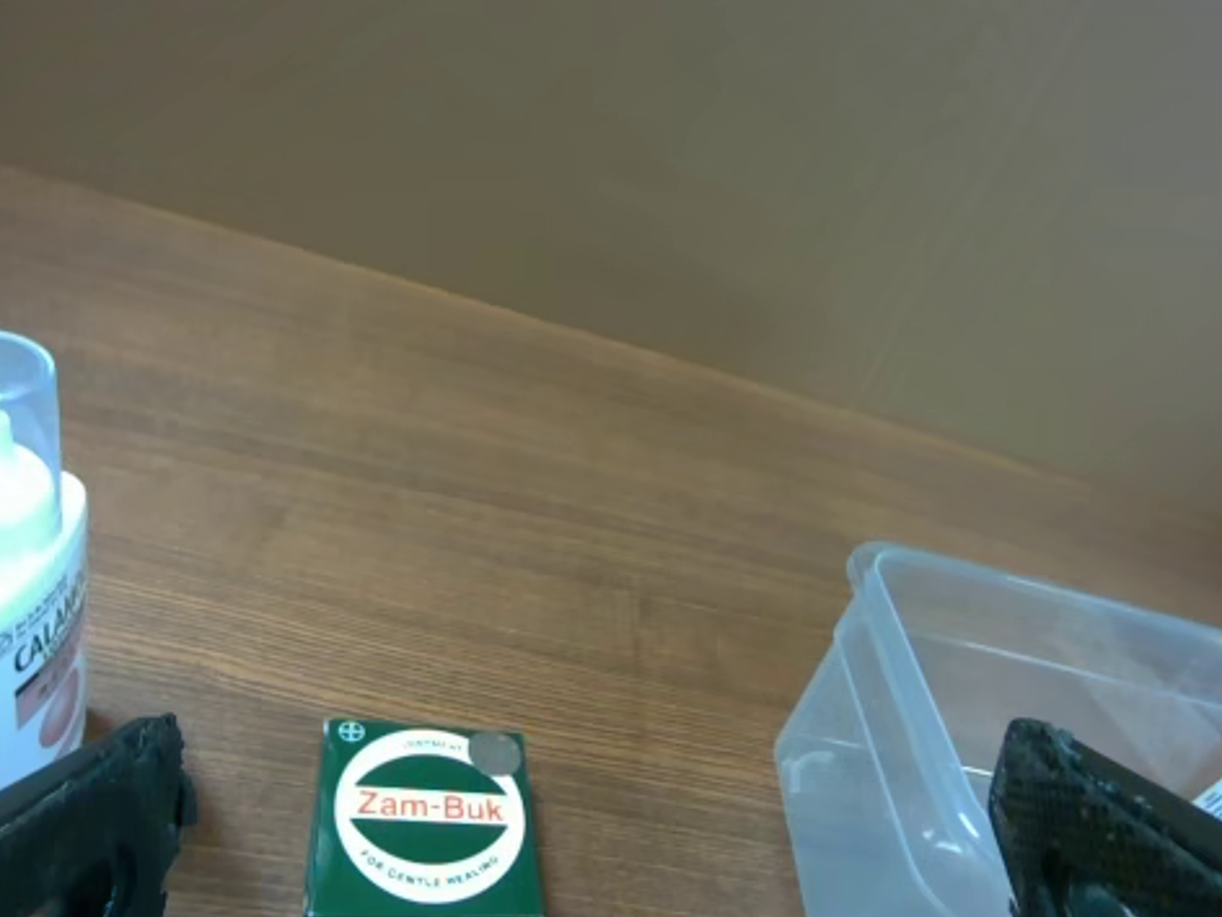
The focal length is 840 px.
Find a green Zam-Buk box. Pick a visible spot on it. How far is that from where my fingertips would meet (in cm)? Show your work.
Where the fingertips would meet: pixel (587, 761), depth ≈ 9.5 cm
Green Zam-Buk box: pixel (423, 827), depth ≈ 23.8 cm
Forward = object depth - fingertip depth = 23.8 - 9.5 = 14.3 cm
Right of the fingertips ≈ -4.8 cm
Down from the fingertips ≈ 7.0 cm
Distance = √(forward² + right² + down²) = √(14.3² + (-4.8)² + 7.0²) = 16.6 cm
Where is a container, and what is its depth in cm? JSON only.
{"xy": [974, 646], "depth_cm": 31.8}
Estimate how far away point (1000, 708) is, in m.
0.34
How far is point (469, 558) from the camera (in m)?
0.38
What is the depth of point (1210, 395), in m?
0.64
